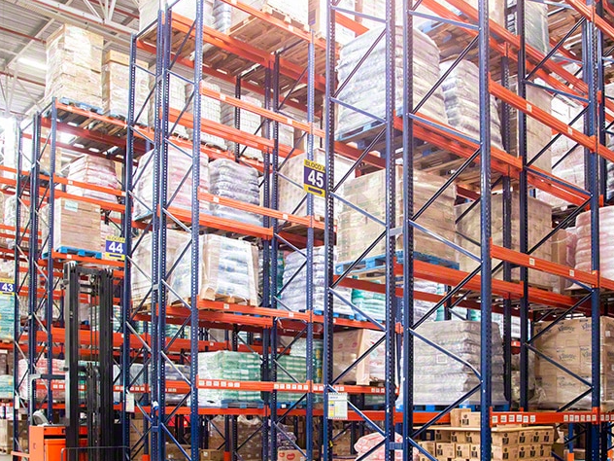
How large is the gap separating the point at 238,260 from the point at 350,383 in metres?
2.77

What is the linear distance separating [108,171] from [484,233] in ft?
31.5

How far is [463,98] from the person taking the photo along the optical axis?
8455 mm

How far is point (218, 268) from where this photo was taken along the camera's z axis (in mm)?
10671

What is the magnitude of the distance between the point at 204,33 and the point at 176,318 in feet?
13.8

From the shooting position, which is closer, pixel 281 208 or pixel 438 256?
pixel 438 256

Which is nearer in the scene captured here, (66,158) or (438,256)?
(438,256)

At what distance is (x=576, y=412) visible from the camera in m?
8.51

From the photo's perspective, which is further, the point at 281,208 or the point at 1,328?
the point at 1,328

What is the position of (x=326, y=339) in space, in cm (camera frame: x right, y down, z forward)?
(20, 108, 788)

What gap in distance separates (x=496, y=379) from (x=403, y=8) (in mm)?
3922

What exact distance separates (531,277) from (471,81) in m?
2.50

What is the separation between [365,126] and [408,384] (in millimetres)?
2616

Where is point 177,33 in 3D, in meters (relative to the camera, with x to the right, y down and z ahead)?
(-1.94, -2.94, 12.06)

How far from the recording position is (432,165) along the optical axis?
9415 mm

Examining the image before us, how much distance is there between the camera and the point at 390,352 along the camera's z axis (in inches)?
284

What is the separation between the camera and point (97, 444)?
10057 mm

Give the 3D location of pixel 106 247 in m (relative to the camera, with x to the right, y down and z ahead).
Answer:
(-3.24, 0.28, 13.01)

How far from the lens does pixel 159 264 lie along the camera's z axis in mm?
10659

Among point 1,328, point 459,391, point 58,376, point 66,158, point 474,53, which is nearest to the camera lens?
point 459,391

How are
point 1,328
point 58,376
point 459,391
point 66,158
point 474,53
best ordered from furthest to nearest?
point 66,158, point 1,328, point 58,376, point 474,53, point 459,391

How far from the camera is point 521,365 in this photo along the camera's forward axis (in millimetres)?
9095

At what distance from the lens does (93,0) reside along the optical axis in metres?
20.6
